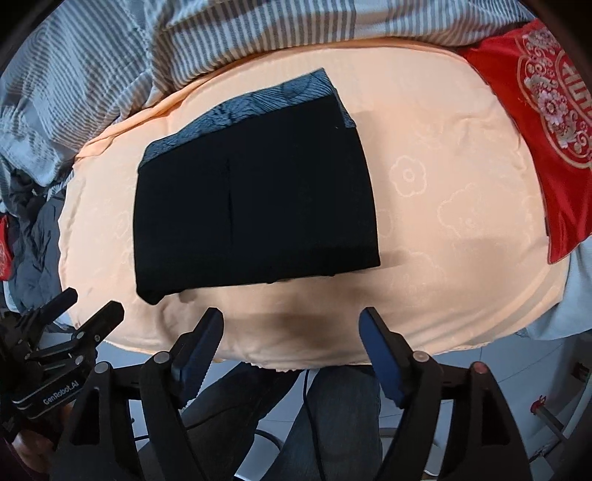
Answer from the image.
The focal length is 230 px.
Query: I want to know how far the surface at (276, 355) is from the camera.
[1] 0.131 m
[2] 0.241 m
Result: [2] 0.241 m
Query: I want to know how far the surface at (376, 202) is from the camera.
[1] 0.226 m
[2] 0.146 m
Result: [1] 0.226 m
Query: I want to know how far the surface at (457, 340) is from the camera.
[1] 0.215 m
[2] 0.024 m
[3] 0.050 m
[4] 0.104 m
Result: [1] 0.215 m
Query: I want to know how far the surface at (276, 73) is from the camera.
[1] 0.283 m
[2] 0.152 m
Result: [1] 0.283 m
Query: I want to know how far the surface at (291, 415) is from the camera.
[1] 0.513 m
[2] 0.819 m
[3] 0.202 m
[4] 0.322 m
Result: [2] 0.819 m
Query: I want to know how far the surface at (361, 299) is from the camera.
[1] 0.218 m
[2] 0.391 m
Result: [1] 0.218 m
